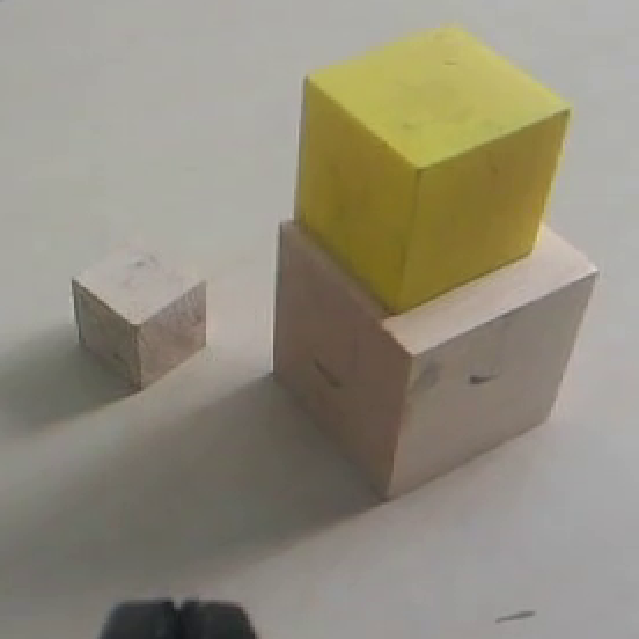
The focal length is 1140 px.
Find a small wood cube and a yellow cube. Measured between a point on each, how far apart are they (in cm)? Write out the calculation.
Small wood cube: pixel (142, 313), depth ~ 44.5 cm
Yellow cube: pixel (429, 144), depth ~ 34.5 cm
Difference in the image plane ~ 10.0 cm
Depth difference = 44.5 - 34.5 = 10.0 cm
Total distance = sqrt(difference in the image plane**2 + depth difference**2) = sqrt(10.0**2 + 10.0**2) = 14.1 cm
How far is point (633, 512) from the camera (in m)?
0.421
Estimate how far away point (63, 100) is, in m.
0.613
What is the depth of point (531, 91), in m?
0.361
